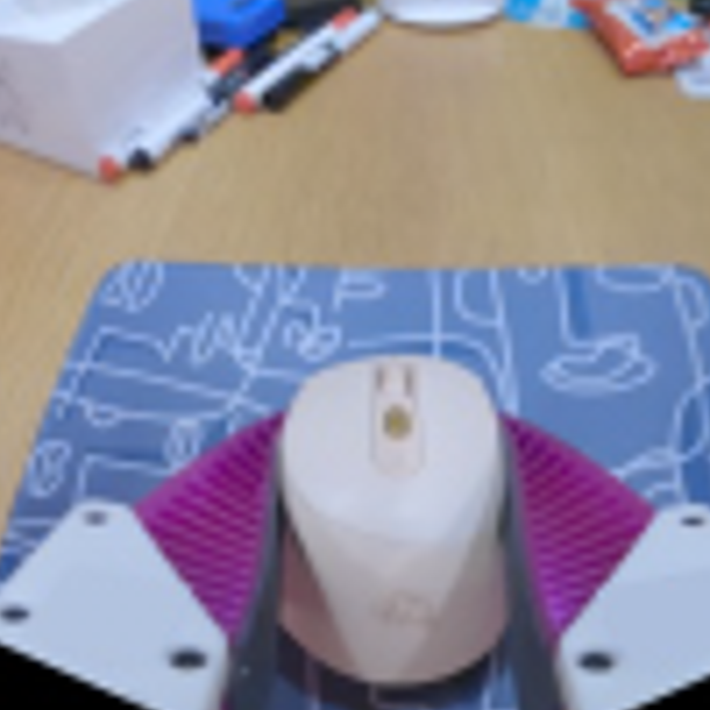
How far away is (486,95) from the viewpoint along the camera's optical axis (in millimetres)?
375

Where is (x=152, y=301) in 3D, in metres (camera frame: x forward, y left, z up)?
(0.279, 0.094, 0.021)

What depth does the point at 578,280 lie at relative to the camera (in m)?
0.27

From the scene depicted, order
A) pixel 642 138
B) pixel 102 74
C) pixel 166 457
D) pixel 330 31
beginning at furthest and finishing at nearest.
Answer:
pixel 330 31 > pixel 642 138 > pixel 102 74 > pixel 166 457

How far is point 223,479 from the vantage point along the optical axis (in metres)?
0.12

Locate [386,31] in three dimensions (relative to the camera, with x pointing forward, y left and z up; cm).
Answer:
(43.9, -2.4, 25.1)

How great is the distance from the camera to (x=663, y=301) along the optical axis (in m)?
0.26

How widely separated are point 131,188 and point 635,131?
0.31 metres

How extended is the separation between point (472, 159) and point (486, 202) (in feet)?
0.12

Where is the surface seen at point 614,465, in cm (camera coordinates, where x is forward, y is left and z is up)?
(21.9, -9.5, -4.6)

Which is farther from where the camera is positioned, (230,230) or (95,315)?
(230,230)

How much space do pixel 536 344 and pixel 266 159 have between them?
0.630ft

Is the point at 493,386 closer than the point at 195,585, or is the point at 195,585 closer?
the point at 195,585

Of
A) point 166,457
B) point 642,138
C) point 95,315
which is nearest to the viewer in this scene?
point 166,457

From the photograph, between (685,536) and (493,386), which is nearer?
(685,536)

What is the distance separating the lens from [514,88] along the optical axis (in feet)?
1.25

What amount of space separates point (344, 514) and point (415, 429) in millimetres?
25

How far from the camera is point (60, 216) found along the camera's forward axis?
0.33 metres

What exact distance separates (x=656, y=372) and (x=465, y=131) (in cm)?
19.5

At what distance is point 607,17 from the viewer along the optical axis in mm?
392

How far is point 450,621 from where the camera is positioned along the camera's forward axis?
0.13m

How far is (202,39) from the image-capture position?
40.7 centimetres

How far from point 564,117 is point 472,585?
0.32m
